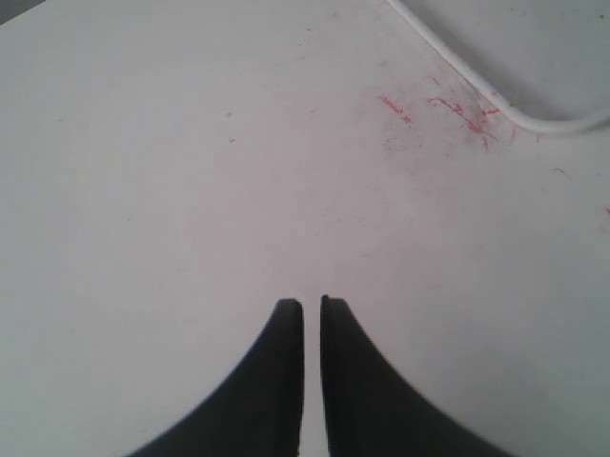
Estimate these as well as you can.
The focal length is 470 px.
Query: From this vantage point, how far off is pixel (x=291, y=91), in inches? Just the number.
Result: 14.2
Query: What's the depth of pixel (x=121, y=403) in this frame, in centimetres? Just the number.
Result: 26.8
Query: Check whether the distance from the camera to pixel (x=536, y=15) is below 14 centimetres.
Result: Nope
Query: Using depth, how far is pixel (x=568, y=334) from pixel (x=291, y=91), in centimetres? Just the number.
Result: 24.2
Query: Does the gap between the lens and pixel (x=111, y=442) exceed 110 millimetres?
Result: Yep
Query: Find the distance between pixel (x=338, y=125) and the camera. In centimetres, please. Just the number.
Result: 33.5
